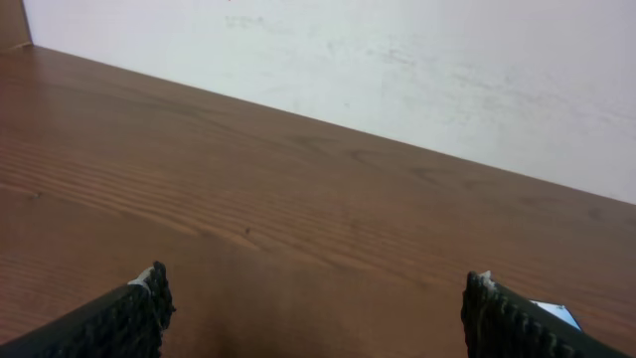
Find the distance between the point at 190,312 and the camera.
248 millimetres.

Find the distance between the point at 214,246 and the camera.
307 millimetres.

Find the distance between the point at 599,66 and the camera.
527 millimetres.

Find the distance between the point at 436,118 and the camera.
595 millimetres.

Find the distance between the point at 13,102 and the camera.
421 millimetres.

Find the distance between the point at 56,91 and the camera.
470 millimetres.

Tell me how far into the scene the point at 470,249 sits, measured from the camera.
400 millimetres.

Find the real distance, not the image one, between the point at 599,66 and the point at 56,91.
854 millimetres.

